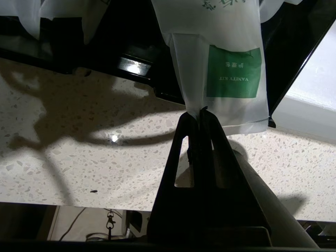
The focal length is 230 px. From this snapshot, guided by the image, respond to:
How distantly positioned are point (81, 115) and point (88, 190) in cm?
8.2

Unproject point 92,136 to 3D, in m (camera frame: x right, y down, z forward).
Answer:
(-0.063, 0.009, 0.193)

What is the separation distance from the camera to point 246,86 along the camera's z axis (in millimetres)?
130

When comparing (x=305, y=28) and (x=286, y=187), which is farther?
(x=286, y=187)

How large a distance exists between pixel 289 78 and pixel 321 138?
0.510 feet

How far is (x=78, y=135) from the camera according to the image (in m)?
0.19

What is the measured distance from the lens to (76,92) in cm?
17.1

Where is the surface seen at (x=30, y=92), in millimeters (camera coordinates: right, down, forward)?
(-98, -24, 165)

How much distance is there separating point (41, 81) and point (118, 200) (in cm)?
13.6

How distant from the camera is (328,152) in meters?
0.26

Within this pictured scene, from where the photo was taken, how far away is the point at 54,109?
0.17 meters

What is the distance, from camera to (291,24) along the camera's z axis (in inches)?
5.74

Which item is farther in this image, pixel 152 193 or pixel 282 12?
pixel 152 193

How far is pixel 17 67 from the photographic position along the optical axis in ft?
0.51

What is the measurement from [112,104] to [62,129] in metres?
0.04

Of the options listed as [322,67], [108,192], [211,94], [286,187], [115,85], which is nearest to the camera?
[211,94]

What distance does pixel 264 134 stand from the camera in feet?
0.74
